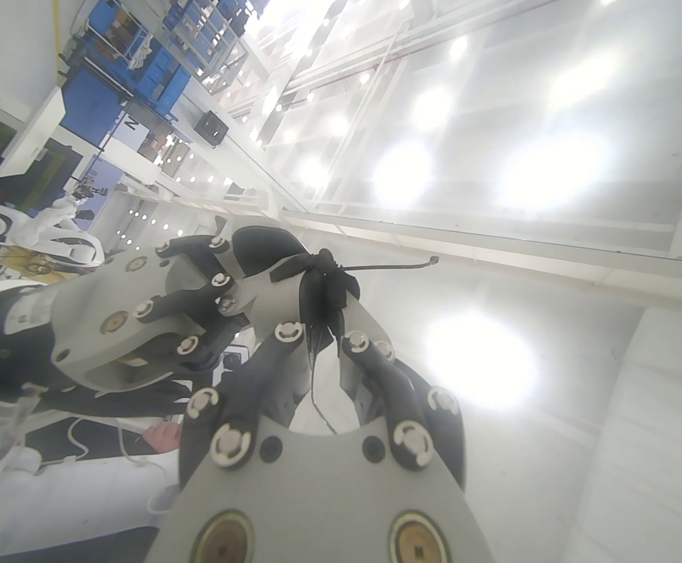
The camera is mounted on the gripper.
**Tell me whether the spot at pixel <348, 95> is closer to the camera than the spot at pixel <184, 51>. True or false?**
False.

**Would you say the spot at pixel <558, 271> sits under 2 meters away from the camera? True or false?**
False.

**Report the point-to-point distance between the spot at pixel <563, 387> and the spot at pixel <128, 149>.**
8.58 meters.

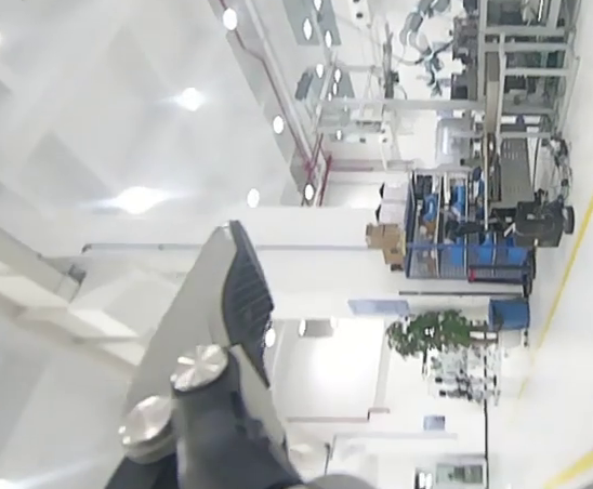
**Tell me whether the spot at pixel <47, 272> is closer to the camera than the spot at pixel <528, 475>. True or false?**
False.

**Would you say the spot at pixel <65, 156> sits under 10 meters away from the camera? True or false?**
True.

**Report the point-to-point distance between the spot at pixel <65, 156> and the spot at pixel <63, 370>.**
2.12 meters.

